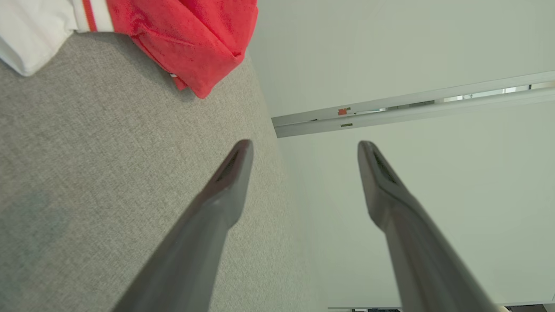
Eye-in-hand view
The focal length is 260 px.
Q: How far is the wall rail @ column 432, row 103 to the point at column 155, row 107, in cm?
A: 72.4 centimetres
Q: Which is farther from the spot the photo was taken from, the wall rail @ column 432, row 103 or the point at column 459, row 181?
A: the point at column 459, row 181
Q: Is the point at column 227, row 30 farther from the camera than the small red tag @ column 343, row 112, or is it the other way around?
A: the small red tag @ column 343, row 112
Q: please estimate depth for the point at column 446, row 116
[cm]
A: 69.3 centimetres
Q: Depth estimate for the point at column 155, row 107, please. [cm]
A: 19.6 centimetres
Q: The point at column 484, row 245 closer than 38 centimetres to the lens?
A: no
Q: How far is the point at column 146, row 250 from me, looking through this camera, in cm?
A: 18.3 centimetres
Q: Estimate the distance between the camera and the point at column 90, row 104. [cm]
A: 15.3 centimetres
